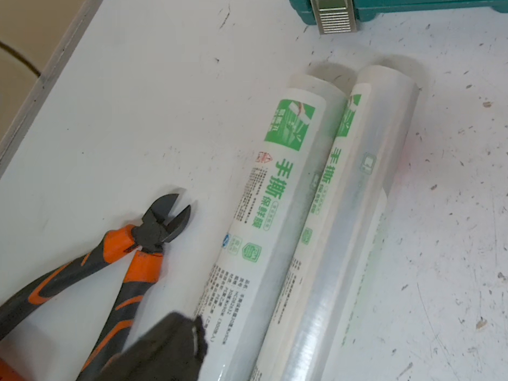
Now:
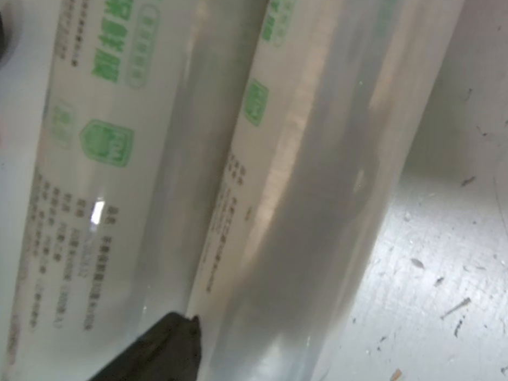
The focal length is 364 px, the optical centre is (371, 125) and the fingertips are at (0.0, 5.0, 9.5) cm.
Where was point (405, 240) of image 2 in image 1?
[374, 325]
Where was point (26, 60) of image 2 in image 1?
[192, 231]
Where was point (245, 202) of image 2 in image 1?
[300, 276]
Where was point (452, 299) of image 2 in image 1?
[402, 364]
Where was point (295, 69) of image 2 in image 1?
[323, 221]
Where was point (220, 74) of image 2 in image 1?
[292, 228]
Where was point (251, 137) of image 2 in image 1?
[304, 249]
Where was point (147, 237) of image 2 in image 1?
[257, 296]
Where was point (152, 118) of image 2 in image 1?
[269, 242]
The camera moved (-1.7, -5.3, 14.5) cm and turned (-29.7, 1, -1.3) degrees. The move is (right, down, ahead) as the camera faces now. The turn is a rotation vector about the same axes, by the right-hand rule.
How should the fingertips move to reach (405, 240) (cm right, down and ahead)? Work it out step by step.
Same point in image 1: (374, 325)
Lens distortion: small, but non-square pixels can throw off triangulation
Estimated depth ~ 13.6 cm
Right of the camera ~ 1.3 cm
Down from the camera ~ 4.0 cm
From the fingertips = (right, down, depth) - fingertips = (1.3, 4.0, 13.6) - (0.0, 5.0, 9.5) = (1.3, -1.0, 4.1) cm
Would the fingertips close on that exact spot? no
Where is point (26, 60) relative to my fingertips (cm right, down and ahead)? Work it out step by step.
Same point in image 1: (192, 231)
Lens distortion: small
With the camera's turn undone = (192, 231) rotated by (29.7, -1, 1.3) degrees = (186, 34)
Disparity in x = 186 - 26 = 160 px
Pixels from centre = 186 - 371 = -185 px
Depth = (focal length * move right - pixels from centre * move ahead) / disparity = (364 * (-1.7) - (-185) * 14.5) / 160 = (-618.8 - (-2682.5)) / 160 = 2063.7 / 160 = 12.9 cm
Right of the camera = (x - centre x) * depth / focal length = (26 - 371) * 12.9 / 364 = -12.2 cm
Down from the camera = (y - centre y) * depth / focal length = (60 - 125) * 12.9 / 364 = -2.3 cm
From the fingertips = (right, down, depth) - fingertips = (-12.2, -2.3, 12.9) - (0.0, 5.0, 9.5) = (-12.2, -7.3, 3.4) cm
Would the fingertips close on that exact spot? no
